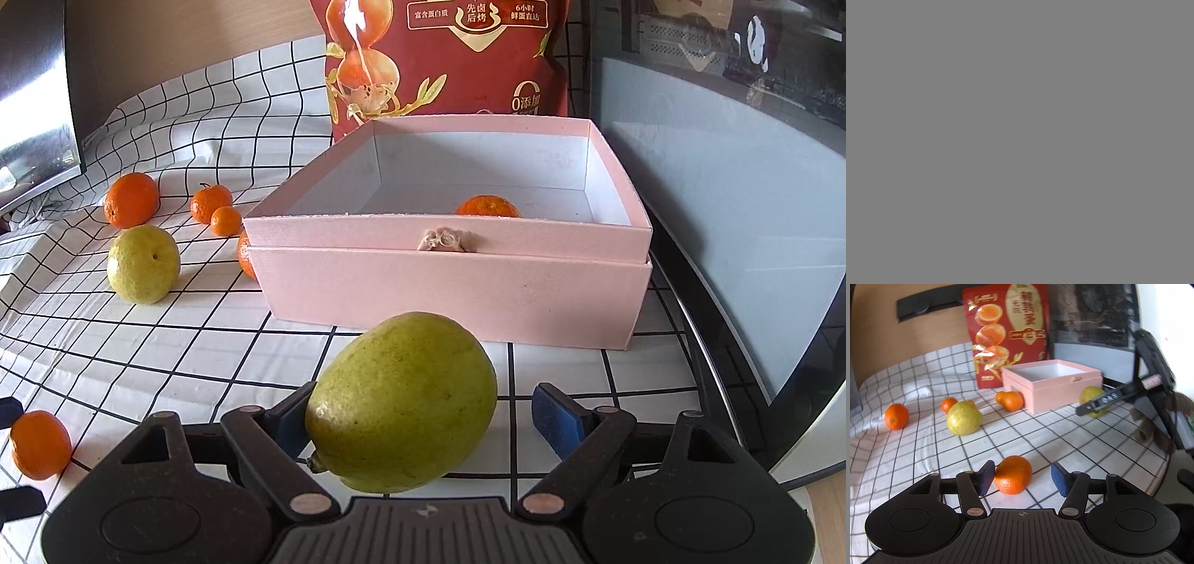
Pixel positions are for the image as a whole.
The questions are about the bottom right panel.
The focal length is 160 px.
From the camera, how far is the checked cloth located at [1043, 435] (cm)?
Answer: 26.5 centimeters
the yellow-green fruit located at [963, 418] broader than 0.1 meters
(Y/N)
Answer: N
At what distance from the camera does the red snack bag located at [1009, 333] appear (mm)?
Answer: 421 millimeters
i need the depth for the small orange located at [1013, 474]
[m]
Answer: 0.145 meters
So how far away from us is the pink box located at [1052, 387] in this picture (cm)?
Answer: 31.1 centimeters
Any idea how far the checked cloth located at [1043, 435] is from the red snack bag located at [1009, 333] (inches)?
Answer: 13.2 inches
